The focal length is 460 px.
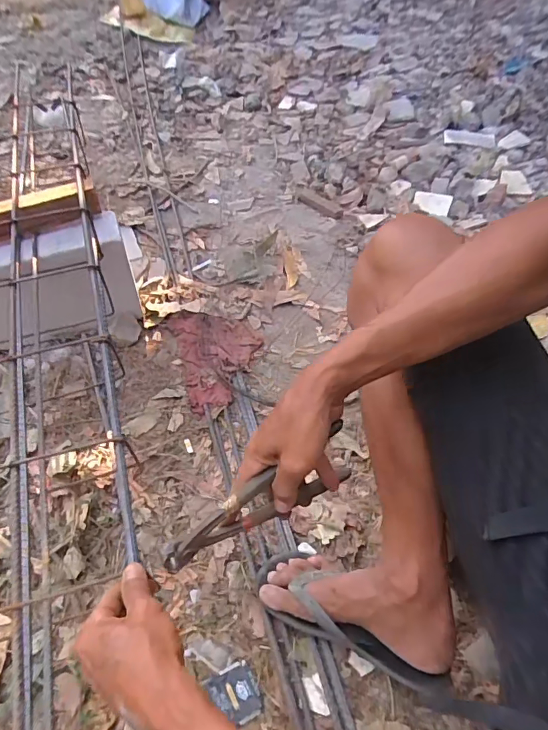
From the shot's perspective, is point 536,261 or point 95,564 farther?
point 95,564

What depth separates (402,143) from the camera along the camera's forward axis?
132.0 cm

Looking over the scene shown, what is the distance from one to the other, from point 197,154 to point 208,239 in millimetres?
388

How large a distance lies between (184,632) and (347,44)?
175.3 cm

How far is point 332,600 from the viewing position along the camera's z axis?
562 millimetres

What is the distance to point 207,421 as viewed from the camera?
805mm

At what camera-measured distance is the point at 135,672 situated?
29.9cm

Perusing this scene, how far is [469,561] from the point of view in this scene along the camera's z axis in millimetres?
492

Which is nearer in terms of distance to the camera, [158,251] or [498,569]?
[498,569]

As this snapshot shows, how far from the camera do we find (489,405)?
0.48m

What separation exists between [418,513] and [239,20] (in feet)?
6.14

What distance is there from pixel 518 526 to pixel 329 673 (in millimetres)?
336

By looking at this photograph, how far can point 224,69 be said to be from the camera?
159.4 centimetres

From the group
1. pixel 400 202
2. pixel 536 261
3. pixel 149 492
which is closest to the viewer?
pixel 536 261

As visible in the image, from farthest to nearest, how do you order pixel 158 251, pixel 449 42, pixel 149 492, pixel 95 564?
pixel 449 42 → pixel 158 251 → pixel 149 492 → pixel 95 564

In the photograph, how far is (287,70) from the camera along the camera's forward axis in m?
1.57

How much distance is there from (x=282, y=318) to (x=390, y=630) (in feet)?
2.01

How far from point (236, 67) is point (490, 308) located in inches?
60.92

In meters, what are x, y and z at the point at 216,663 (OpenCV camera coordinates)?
(-0.079, 0.405, 0.583)

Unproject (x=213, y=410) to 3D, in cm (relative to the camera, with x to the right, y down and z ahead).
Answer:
(-11.3, 8.5, 81.4)

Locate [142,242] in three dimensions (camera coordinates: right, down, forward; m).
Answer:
(-0.321, -0.290, 1.094)

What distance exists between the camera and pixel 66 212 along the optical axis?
2.408 ft

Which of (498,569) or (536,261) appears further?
(498,569)
